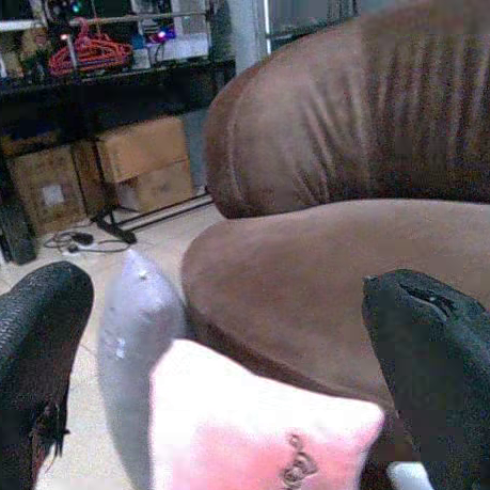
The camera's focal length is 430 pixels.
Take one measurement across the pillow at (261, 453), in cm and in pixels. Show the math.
Physical span ≈ 24.1 cm
Opposite edges: (152, 416), (358, 486)
Span in pixels = √((358 - 152)² + (486 - 416)²) = 218 px
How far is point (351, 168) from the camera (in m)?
0.844
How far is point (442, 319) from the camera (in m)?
0.073
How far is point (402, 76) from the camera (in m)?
0.784
